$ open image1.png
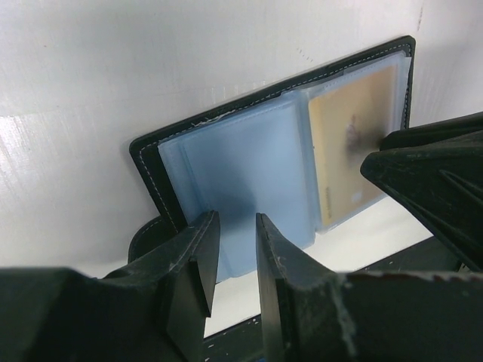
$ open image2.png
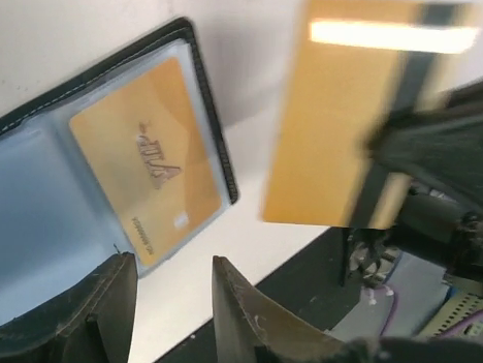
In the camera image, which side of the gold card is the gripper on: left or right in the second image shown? Right
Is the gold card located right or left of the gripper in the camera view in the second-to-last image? Right
